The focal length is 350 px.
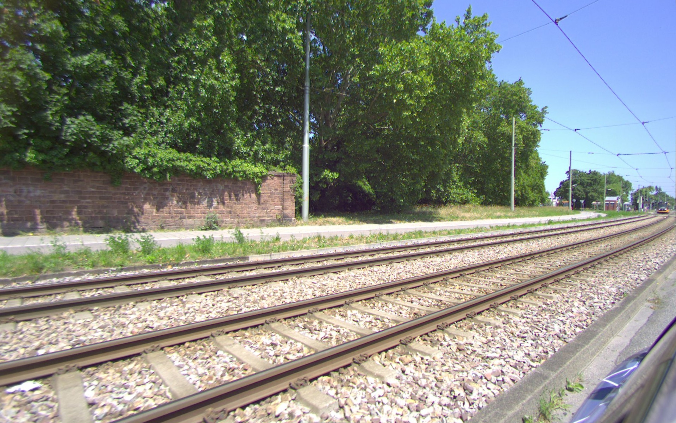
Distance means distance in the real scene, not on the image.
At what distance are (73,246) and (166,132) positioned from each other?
561cm

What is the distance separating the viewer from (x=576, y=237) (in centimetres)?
1528

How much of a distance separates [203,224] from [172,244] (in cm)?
485

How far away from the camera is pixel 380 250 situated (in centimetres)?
1009

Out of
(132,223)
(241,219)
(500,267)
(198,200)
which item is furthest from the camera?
(241,219)

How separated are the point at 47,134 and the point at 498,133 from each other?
41.4 metres

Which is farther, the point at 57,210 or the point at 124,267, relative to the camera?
the point at 57,210

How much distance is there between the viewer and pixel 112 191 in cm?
1170

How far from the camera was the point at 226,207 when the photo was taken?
14117 millimetres

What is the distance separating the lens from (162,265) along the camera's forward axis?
7.29 m

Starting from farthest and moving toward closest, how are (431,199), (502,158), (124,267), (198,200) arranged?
(431,199)
(502,158)
(198,200)
(124,267)

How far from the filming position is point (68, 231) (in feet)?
35.9

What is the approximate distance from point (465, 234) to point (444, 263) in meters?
7.73

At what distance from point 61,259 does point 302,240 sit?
5803 millimetres

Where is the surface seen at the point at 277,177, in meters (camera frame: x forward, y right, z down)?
(15.53, -2.48, -1.29)

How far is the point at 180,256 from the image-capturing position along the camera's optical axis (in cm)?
768

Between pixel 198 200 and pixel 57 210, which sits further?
pixel 198 200

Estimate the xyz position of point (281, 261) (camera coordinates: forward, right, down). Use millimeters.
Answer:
(7906, -1179, 1164)

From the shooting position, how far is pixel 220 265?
7720mm

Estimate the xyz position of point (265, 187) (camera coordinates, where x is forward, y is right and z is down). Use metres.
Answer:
(15.10, -2.94, -0.82)

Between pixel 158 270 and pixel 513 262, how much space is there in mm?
8244

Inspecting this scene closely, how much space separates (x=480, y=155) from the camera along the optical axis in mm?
43143

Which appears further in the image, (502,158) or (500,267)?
(502,158)
